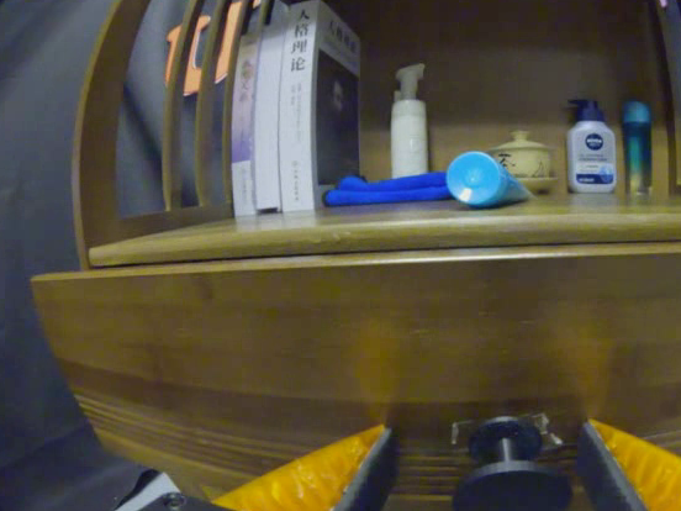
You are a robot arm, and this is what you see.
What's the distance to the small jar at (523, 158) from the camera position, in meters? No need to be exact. 0.38 meters
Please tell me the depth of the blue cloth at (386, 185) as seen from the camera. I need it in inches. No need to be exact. 15 inches
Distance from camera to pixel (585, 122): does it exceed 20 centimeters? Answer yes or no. Yes
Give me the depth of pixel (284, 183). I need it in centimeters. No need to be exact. 40 centimeters
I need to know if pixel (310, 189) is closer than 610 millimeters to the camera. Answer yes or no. Yes
